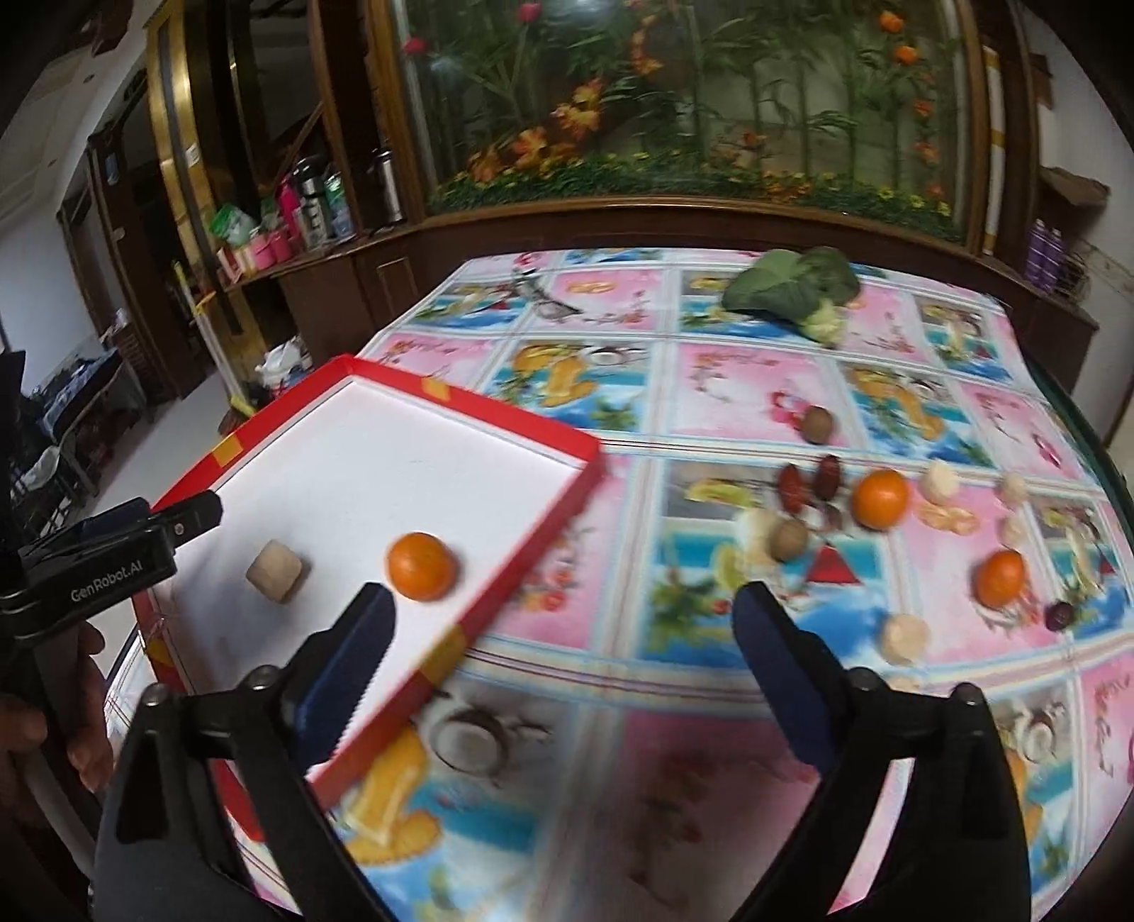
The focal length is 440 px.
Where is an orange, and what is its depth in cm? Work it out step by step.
Position in the image: (419, 564)
Edges: (421, 532), (421, 601)
Size in the image = 601 - 532 = 69 px
Real size ≈ 3.0 cm
Distance from the camera = focal length × real size / size in the image = 440 × 3.0 / 69 = 19.1 cm
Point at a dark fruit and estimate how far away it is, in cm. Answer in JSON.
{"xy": [828, 475], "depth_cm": 19.4}
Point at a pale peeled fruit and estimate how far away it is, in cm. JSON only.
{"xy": [930, 484], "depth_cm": 18.6}
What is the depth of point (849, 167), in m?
0.786
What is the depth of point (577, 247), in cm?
111.7
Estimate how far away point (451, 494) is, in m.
0.237
